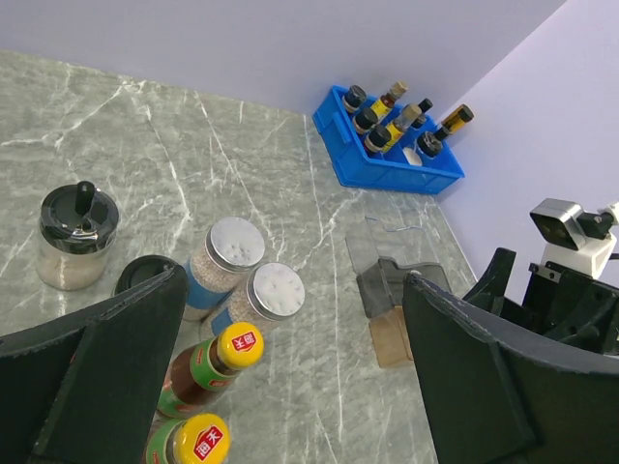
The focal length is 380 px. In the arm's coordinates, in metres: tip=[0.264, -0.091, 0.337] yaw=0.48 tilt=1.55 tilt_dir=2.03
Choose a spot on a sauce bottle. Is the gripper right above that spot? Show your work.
Sauce bottle: at (205, 369)
Going straight down, the gripper lands at: (129, 424)
Error right in the image ≈ 0.023 m
Error up in the image ≈ 0.018 m
Image right, in the arm's axes = (cos(yaw), sin(yaw)) = (cos(0.48), sin(0.48)) = (0.887, 0.462)
Image up, in the arm's axes = (-sin(yaw), cos(yaw)) = (-0.462, 0.887)
Move = error right · image right + error up · image up = 0.023 · (0.887, 0.462) + 0.018 · (-0.462, 0.887) = (0.012, 0.027) m
Goal = tip + move = (0.264, -0.091) + (0.012, 0.027) = (0.276, -0.064) m
Length of the move = √(0.012² + 0.027²) = 0.030 m
Lined up (within 0.02 m)? 0.030 ≥ 0.02, so no
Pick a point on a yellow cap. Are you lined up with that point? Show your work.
Yellow cap: at (203, 439)
Going straight down, the gripper lands at: (129, 424)
Error right in the image ≈ 0.017 m
Error up in the image ≈ -0.037 m
Image right, in the arm's axes = (cos(yaw), sin(yaw)) = (cos(0.48), sin(0.48)) = (0.887, 0.462)
Image up, in the arm's axes = (-sin(yaw), cos(yaw)) = (-0.462, 0.887)
Move = error right · image right + error up · image up = 0.017 · (0.887, 0.462) + (-0.037) · (-0.462, 0.887) = (0.032, -0.025) m
Goal = tip + move = (0.264, -0.091) + (0.032, -0.025) = (0.296, -0.116) m
Length of the move = √(0.032² + (-0.025)²) = 0.041 m
Lined up (within 0.02 m)? 0.041 ≥ 0.02, so no
